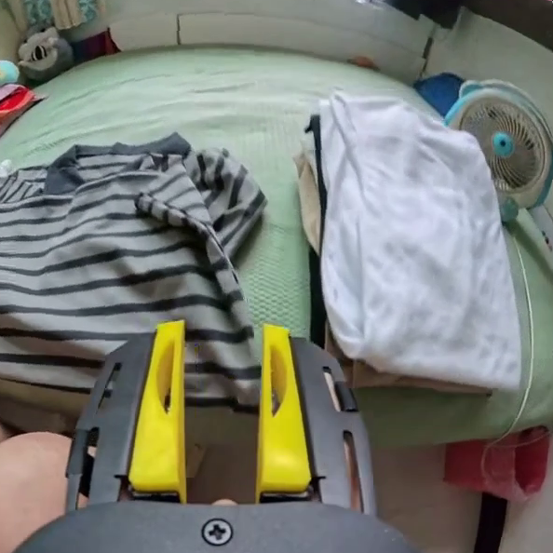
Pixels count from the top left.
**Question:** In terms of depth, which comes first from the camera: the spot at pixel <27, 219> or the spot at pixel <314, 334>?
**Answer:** spot at pixel <314, 334>

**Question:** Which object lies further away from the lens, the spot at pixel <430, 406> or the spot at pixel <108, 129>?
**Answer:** spot at pixel <108, 129>

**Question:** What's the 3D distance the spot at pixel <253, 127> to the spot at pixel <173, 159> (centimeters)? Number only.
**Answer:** 21.5

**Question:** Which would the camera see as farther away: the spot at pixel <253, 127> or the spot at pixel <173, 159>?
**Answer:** spot at pixel <253, 127>

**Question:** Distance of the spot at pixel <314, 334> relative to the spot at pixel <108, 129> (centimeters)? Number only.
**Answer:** 63.1

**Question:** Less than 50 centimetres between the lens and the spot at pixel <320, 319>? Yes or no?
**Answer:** yes

